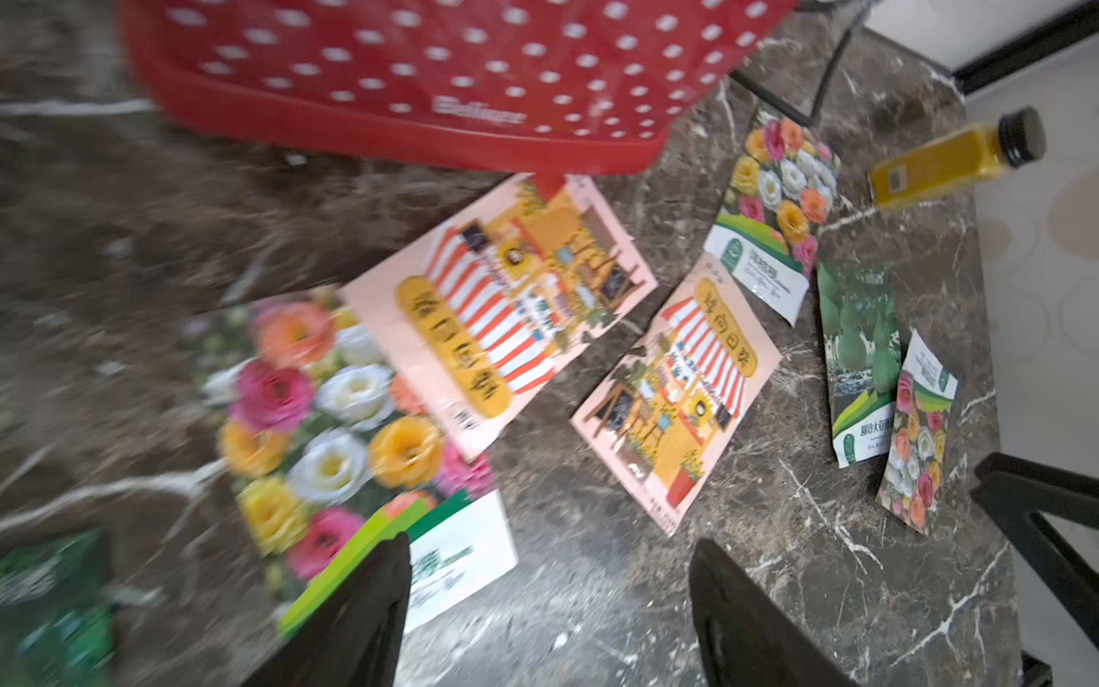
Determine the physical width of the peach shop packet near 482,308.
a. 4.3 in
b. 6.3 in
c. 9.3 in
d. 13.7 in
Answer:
a
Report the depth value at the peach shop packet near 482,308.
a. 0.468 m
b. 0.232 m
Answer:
b
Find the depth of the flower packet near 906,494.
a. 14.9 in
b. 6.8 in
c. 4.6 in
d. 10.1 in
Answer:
a
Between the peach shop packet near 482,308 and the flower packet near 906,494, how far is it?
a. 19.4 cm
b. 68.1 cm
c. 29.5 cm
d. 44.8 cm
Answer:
d
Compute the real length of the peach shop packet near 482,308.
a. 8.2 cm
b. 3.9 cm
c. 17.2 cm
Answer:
c
